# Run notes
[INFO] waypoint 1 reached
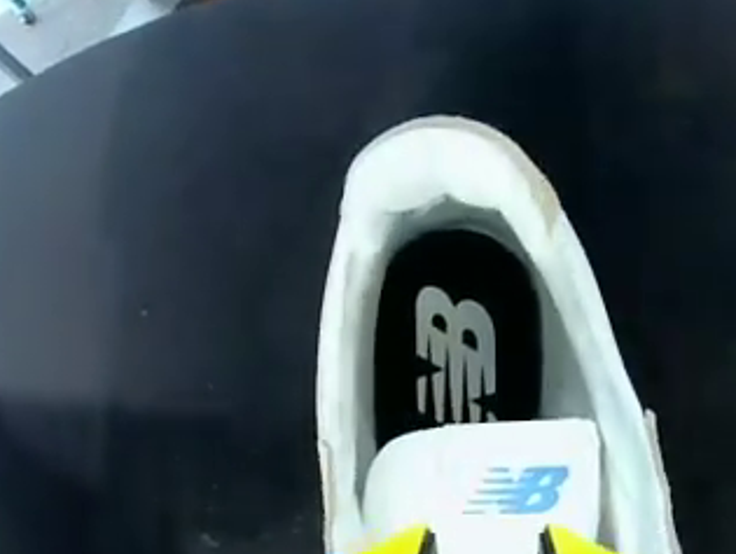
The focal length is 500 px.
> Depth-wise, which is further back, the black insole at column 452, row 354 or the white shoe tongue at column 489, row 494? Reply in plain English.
the black insole
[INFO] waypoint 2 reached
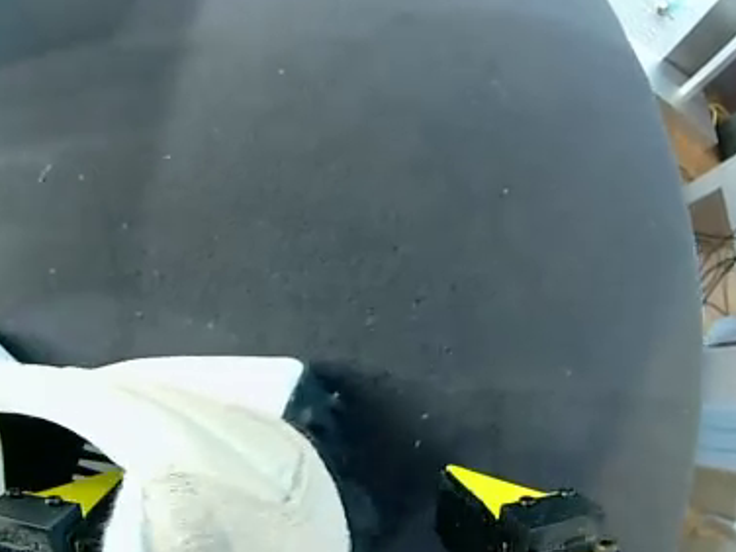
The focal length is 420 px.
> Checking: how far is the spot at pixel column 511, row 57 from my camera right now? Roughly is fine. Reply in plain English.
Looks like 21 cm.
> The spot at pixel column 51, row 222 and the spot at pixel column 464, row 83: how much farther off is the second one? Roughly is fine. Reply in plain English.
Close to 5 cm.
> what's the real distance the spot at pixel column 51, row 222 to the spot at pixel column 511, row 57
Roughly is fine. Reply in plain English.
Close to 26 cm.
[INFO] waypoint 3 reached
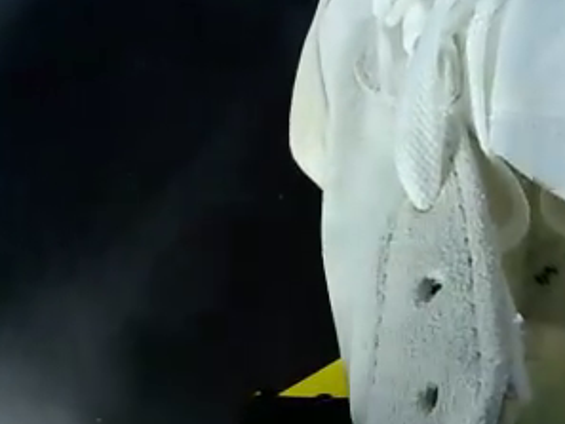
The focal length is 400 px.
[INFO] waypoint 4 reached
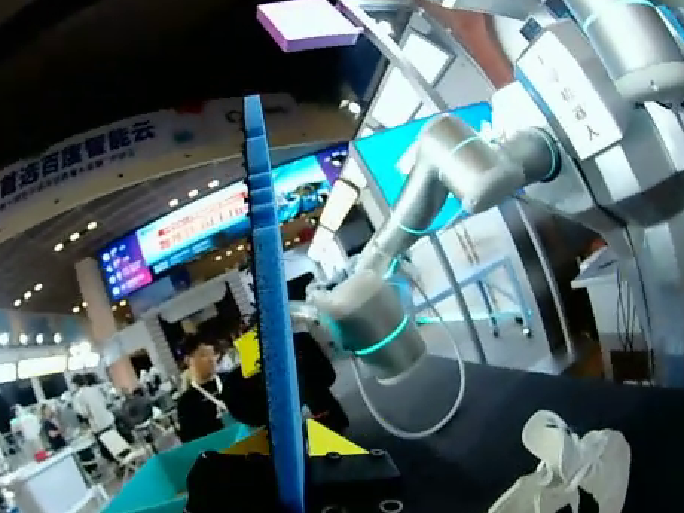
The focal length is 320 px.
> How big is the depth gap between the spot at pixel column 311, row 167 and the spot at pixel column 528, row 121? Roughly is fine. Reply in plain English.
The spot at pixel column 311, row 167 is 602 cm farther back.
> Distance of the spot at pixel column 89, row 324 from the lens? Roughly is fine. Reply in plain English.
Its depth is about 506 cm.
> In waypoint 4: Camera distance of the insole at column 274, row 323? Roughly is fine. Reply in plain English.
Looks like 7 cm.
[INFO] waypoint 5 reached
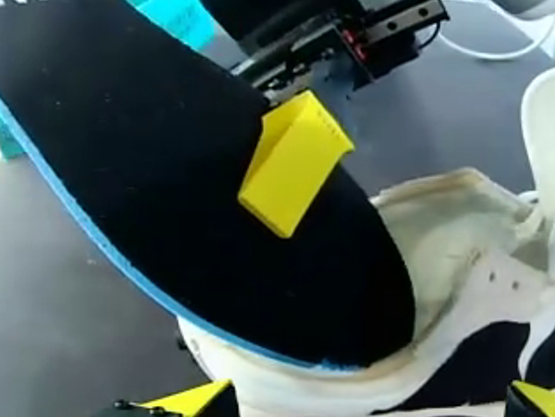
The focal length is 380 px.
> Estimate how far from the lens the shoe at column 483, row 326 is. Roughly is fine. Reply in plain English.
About 11 cm.
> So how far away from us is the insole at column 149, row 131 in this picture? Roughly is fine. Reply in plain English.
Around 9 cm.
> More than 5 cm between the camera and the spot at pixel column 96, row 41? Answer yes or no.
Yes.
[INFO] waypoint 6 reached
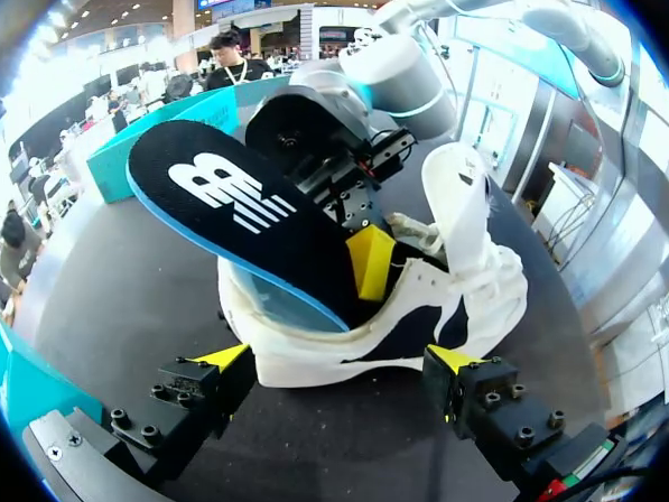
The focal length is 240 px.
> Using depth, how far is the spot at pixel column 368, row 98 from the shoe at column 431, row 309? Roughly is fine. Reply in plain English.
Around 23 cm, point to point.
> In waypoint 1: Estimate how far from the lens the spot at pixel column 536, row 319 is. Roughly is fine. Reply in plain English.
It's about 17 cm away.
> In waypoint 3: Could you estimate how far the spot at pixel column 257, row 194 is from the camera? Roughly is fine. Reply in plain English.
23 cm.
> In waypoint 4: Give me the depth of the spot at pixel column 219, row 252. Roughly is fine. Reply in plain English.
I'd estimate 627 cm.
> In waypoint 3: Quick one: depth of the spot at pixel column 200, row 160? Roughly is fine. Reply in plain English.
Somewhere near 24 cm.
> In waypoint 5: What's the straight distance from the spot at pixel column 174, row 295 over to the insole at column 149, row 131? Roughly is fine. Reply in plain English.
Best guess: 4 cm.
